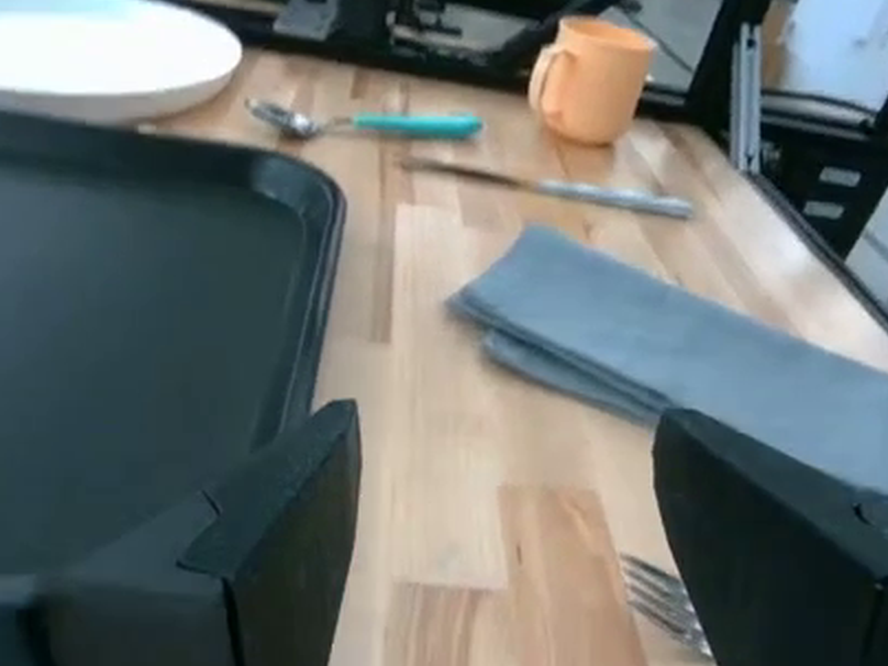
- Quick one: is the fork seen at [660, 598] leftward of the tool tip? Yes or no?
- No
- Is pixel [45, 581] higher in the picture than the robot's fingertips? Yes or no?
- No
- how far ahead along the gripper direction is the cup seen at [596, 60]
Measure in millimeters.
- 375 millimeters
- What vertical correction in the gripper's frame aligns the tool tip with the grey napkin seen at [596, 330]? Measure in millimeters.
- 59 millimeters down
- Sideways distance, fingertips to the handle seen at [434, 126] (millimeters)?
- 17 millimeters to the left
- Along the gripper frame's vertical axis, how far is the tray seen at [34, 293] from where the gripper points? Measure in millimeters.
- 33 millimeters down
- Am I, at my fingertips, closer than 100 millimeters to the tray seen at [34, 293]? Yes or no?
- No
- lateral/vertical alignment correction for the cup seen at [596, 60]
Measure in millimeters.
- 84 millimeters to the right / 49 millimeters up
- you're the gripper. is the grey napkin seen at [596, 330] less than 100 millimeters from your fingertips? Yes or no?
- No
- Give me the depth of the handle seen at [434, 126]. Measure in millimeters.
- 426 millimeters
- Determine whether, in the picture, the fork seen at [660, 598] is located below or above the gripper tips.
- Below
